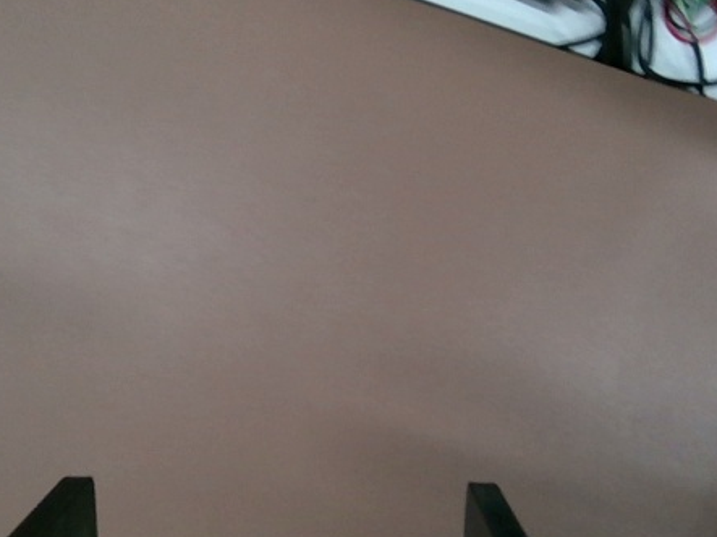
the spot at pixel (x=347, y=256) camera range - 0.481 m
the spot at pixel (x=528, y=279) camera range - 0.490 m
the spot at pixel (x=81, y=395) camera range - 0.461 m
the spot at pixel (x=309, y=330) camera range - 0.476 m
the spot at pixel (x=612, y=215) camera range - 0.497 m
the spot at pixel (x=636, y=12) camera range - 0.513 m
